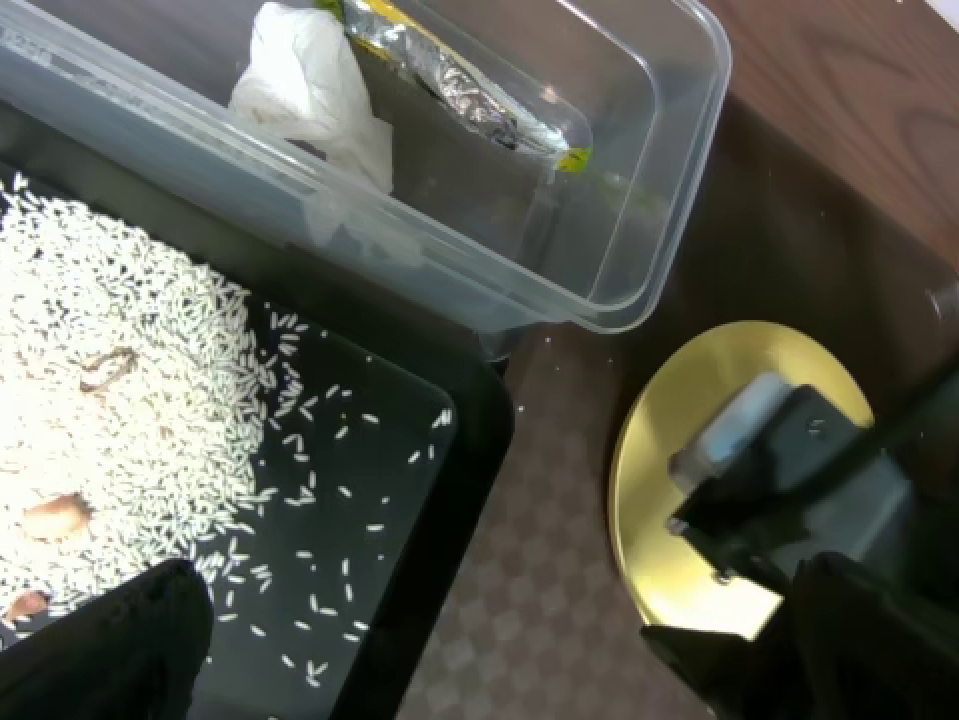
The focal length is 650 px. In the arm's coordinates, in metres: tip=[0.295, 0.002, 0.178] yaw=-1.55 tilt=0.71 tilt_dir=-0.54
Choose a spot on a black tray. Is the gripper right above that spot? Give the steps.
Black tray: at (408, 373)
Going straight down, the gripper lands at: (305, 498)
Error right in the image ≈ 0.042 m
Error up in the image ≈ 0.052 m
Image right, in the arm's axes = (cos(yaw), sin(yaw)) = (cos(-1.55), sin(-1.55)) = (0.021, -1.000)
Image up, in the arm's axes = (-sin(yaw), cos(yaw)) = (1.000, 0.021)
Move = error right · image right + error up · image up = 0.042 · (0.021, -1.000) + 0.052 · (1.000, 0.021) = (0.053, -0.041) m
New position = tip + move = (0.295, 0.002) + (0.053, -0.041) = (0.348, -0.039) m
Length of the move = √(0.053² + (-0.041)²) = 0.067 m
Lined up (within 0.02 m)? 0.067 ≥ 0.02, so no
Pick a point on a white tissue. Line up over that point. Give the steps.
White tissue: at (298, 91)
Going straight down, the gripper lands at: (305, 498)
Error right in the image ≈ -0.014 m
Error up in the image ≈ 0.156 m
Image right, in the arm's axes = (cos(yaw), sin(yaw)) = (cos(-1.55), sin(-1.55)) = (0.021, -1.000)
Image up, in the arm's axes = (-sin(yaw), cos(yaw)) = (1.000, 0.021)
Move = error right · image right + error up · image up = -0.014 · (0.021, -1.000) + 0.156 · (1.000, 0.021) = (0.156, 0.017) m
New position = tip + move = (0.295, 0.002) + (0.156, 0.017) = (0.451, 0.019) m
Length of the move = √(0.156² + 0.017²) = 0.157 m
Lined up before moving (within 0.02 m)? 0.157 ≥ 0.02, so no
